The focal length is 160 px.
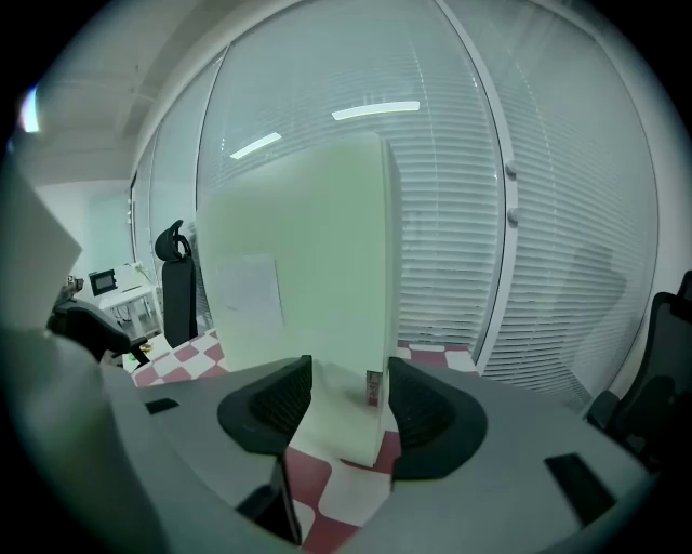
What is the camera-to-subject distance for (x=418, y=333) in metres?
0.416

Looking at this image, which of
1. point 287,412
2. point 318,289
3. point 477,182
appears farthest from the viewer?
point 477,182

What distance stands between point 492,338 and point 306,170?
513mm

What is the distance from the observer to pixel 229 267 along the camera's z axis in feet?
0.393

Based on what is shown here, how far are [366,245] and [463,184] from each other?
0.390 m

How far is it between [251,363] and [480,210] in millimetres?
499

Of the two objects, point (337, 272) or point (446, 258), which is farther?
point (446, 258)

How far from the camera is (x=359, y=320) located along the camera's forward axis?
95 millimetres

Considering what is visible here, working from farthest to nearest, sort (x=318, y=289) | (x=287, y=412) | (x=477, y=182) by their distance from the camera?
(x=477, y=182)
(x=318, y=289)
(x=287, y=412)

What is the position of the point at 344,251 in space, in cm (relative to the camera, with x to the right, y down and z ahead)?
(-0.2, -1.4, 9.0)

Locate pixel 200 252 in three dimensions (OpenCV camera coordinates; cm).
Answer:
(-15.4, -2.5, 13.6)

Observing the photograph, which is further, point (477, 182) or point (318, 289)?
point (477, 182)

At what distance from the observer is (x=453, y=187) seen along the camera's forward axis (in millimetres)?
311

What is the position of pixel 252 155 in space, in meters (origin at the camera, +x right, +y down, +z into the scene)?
(-0.321, -0.409, 0.431)

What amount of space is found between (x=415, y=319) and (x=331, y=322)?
1.235 ft

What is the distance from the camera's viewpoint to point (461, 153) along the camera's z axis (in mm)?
282

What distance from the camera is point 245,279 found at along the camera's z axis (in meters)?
0.116

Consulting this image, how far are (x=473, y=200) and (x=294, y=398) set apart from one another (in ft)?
1.514

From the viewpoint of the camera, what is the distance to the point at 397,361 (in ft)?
0.298

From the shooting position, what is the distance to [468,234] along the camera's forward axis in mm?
325

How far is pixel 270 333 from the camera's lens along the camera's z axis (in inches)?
4.63

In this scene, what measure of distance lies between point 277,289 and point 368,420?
133 mm
